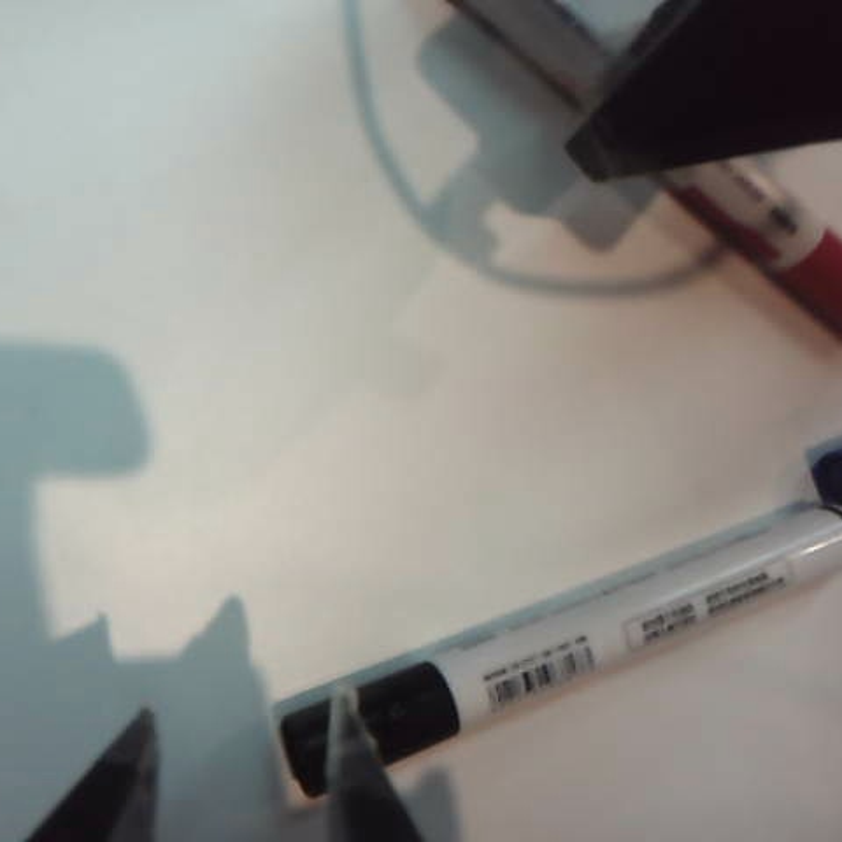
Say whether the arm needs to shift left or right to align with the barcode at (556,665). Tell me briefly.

From the hand's current position, the barcode at (556,665) is to the right.

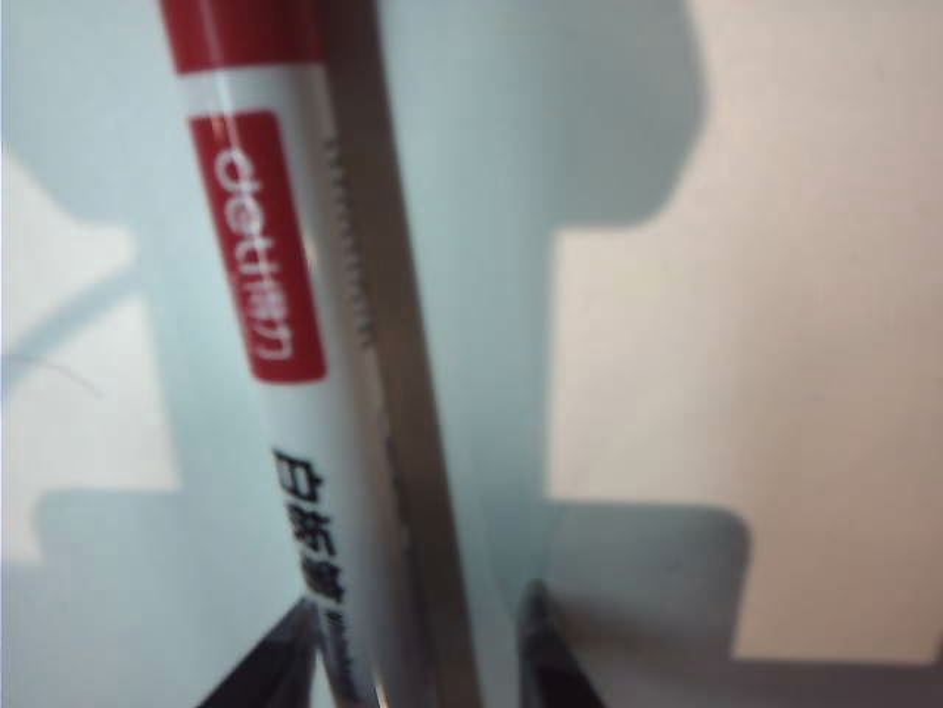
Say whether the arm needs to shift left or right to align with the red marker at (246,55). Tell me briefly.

From the hand's current position, the red marker at (246,55) is to the left.

